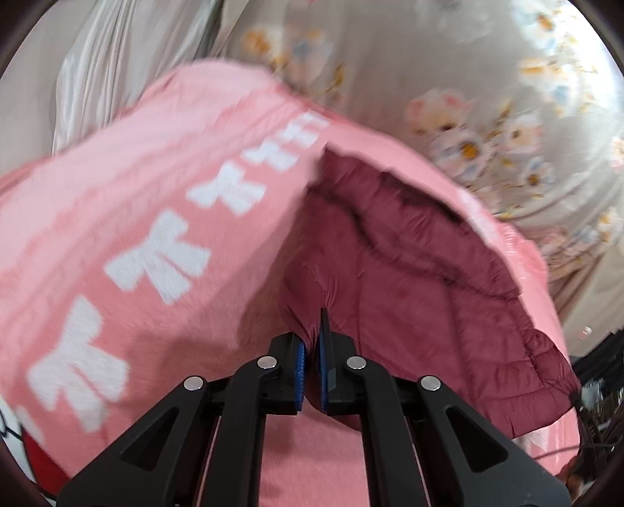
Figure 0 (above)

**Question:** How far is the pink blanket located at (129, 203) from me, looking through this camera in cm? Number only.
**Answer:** 24

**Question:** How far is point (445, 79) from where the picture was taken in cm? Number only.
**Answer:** 46

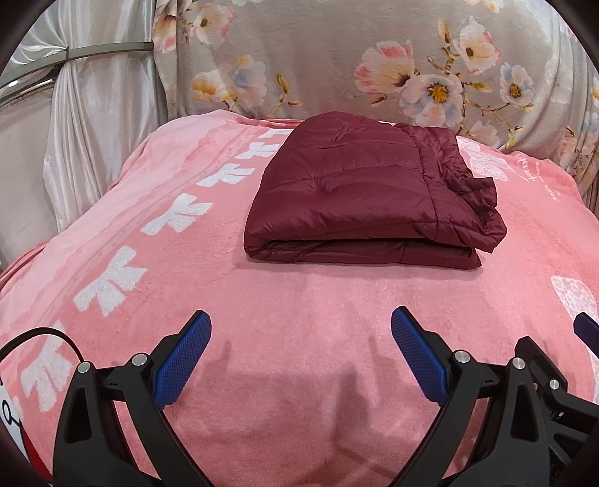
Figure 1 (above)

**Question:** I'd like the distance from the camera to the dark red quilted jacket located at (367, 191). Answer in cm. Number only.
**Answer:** 18

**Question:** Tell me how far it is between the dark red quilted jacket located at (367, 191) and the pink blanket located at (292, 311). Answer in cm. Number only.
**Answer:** 11

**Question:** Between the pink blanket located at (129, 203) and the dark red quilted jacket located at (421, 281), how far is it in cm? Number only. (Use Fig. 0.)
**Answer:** 37

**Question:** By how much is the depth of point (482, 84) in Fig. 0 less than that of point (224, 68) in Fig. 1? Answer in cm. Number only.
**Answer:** 13

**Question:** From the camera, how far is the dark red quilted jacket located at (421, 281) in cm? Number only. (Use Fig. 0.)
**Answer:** 23

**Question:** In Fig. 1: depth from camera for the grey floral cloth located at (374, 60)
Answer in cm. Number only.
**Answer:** 46

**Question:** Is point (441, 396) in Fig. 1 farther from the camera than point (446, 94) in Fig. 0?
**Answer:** No

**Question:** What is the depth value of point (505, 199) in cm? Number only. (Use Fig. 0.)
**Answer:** 68

